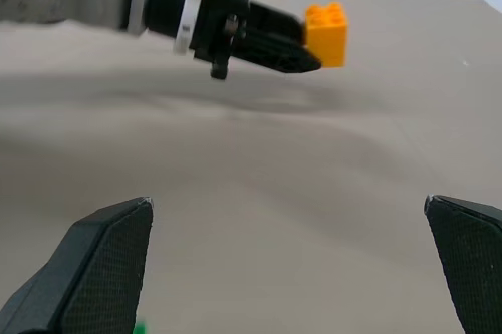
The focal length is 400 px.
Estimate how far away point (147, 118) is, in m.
0.323
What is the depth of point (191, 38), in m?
0.300
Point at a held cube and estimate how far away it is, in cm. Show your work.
Location: (324, 34)
Edges: (325, 5), (325, 67)
Size in pixels = 67 - 5 = 62 px
Actual size: about 5.4 cm
Depth = focal length * actual size / size in pixels = 400 * 5.4 / 62 = 34.8 cm
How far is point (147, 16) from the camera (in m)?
0.301
